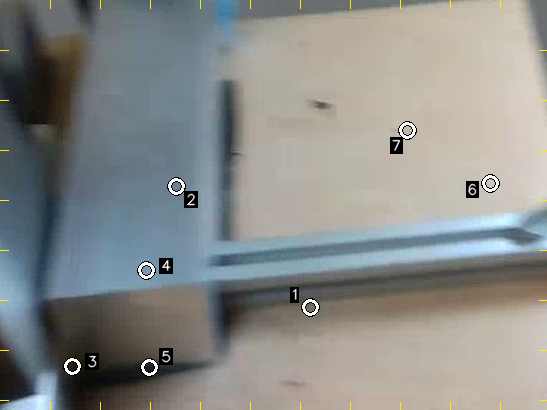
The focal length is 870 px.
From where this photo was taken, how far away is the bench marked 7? The depth is 0.606 m.
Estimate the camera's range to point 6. I'd say 0.567 m.
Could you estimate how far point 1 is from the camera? Approximately 0.521 m.
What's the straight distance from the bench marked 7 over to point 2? Around 0.193 m, point to point.
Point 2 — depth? Close to 0.488 m.
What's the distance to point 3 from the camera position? 0.481 m.
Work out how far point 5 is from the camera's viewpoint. Somewhere near 0.503 m.
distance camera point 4 I'd estimate 0.451 m.
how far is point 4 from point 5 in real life ~0.080 m
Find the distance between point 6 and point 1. Looks like 0.149 m.
